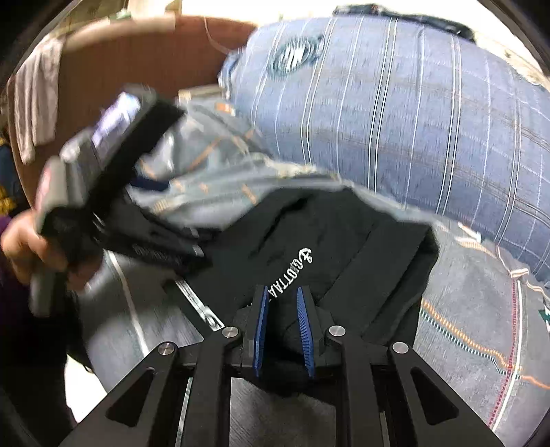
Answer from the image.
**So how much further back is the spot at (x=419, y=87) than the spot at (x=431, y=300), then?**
10.8 centimetres

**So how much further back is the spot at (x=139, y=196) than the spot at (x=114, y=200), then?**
19.0 centimetres

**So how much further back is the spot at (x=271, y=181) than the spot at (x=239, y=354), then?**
27.4 centimetres

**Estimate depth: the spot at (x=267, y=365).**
9.8 centimetres

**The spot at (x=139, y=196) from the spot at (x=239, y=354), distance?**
32.9 centimetres

